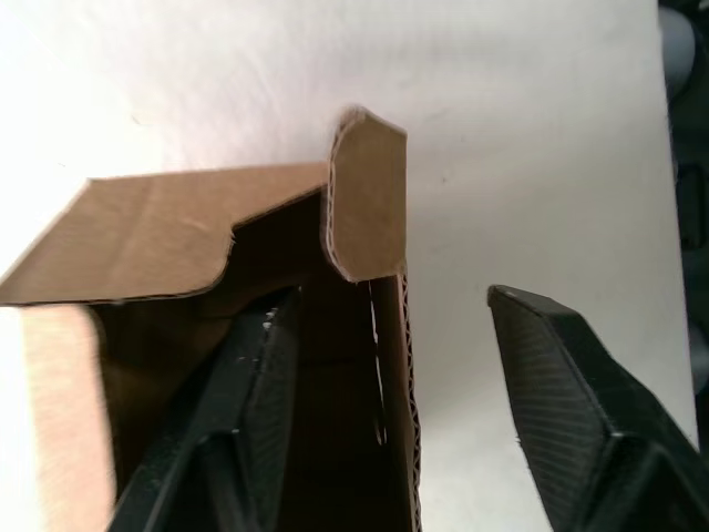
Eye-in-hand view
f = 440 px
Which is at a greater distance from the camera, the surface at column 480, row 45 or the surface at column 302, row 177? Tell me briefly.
The surface at column 480, row 45 is more distant.

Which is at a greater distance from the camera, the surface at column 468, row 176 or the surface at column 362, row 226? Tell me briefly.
The surface at column 468, row 176 is more distant.

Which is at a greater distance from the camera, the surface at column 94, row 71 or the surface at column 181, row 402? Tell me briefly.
The surface at column 94, row 71 is more distant.

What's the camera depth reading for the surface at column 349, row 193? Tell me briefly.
Close to 2.8 in.

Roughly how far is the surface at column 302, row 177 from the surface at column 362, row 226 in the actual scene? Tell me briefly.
approx 0.5 in

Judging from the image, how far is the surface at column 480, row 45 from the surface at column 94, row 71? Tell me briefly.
It comes to 5.7 in.

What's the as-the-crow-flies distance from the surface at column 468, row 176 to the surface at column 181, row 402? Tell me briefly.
5.7 in

